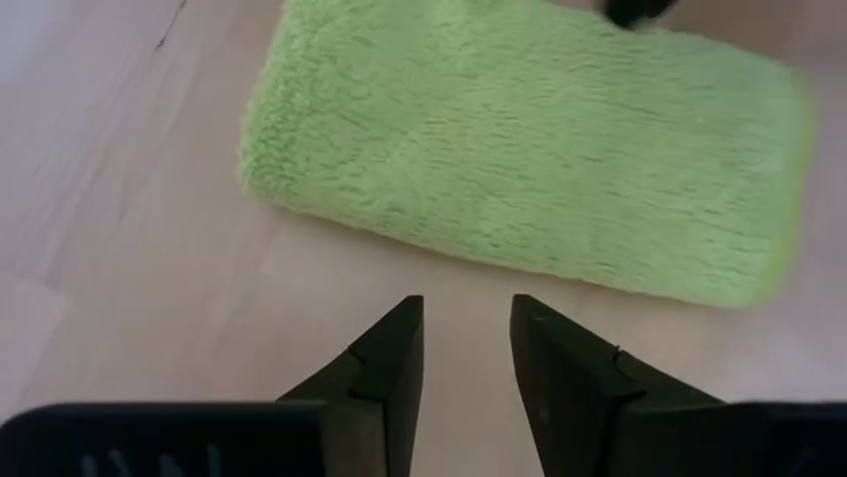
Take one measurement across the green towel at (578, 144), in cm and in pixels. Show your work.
Physical size ≈ 17.6 cm
Edge pixels: (260, 80), (800, 189)
Size in the image = √((800 - 260)² + (189 - 80)²) = 551 px
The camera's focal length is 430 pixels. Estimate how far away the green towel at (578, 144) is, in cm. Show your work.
Distance from the camera = focal length · physical size / size in the image = 430 · 17.6 / 551 = 13.7 cm
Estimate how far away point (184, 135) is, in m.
0.14
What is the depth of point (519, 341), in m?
0.09
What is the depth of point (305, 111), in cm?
13.0
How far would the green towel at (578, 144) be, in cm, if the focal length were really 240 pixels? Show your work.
Distance from the camera = focal length · physical size / size in the image = 240 · 17.6 / 551 = 7.7 cm
